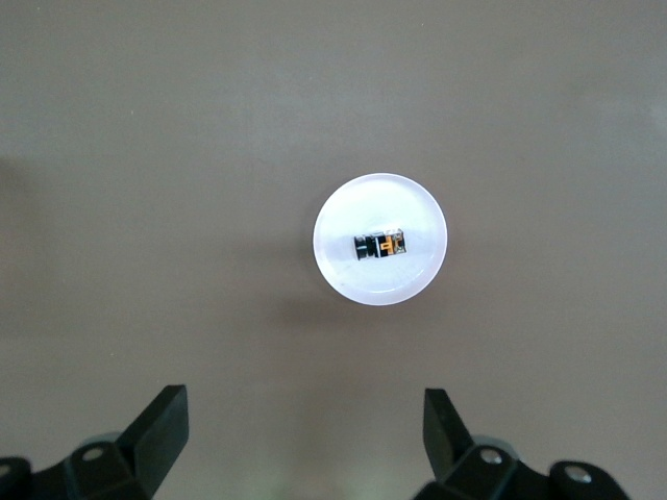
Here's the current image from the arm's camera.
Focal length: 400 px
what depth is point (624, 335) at 615 mm.
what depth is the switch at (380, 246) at 541 mm.
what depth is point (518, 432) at 643 mm.
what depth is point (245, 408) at 624 mm.
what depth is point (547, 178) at 566 mm.
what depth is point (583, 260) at 591 mm.
